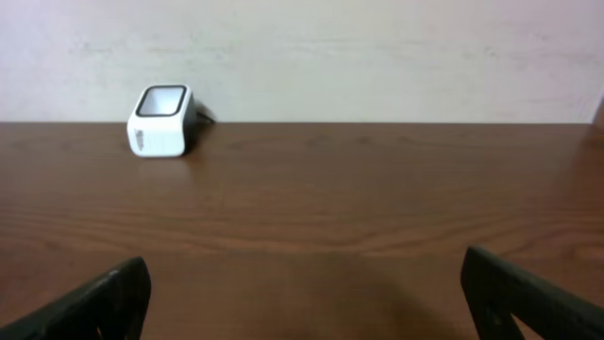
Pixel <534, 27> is seventeen centimetres above the table.
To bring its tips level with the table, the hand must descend sixteen centimetres.
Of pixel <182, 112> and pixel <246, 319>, pixel <246, 319> is lower.
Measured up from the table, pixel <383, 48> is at fourteen centimetres.
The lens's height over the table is twenty-four centimetres.
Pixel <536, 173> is zero centimetres above the table.
